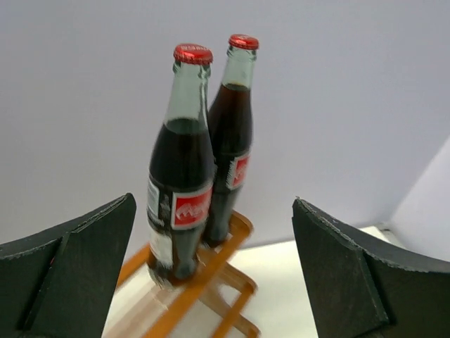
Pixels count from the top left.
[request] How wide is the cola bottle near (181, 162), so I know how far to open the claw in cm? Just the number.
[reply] 5.7
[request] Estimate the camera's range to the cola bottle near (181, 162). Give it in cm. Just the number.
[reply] 23.4
